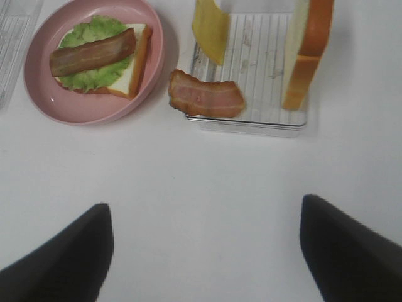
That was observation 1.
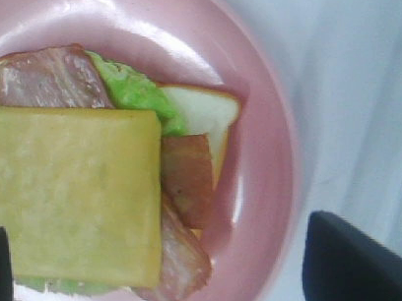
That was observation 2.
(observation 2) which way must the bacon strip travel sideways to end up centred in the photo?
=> Right
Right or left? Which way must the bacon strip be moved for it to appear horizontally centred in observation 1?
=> Right
